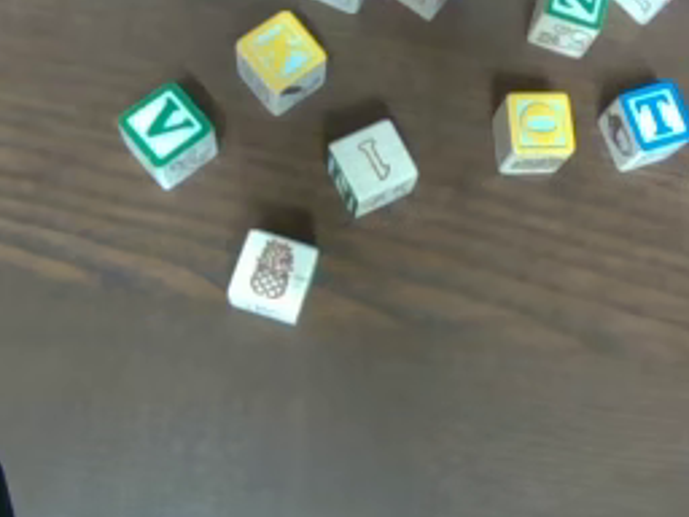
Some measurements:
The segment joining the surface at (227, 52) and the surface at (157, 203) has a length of 3.2 in.
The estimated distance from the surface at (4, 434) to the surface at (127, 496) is 2.2 in.
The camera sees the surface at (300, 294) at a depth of 14.5 in.
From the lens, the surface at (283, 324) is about 15.6 in away.
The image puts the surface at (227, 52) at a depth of 16.6 in.
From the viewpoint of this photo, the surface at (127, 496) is 14.8 in away.
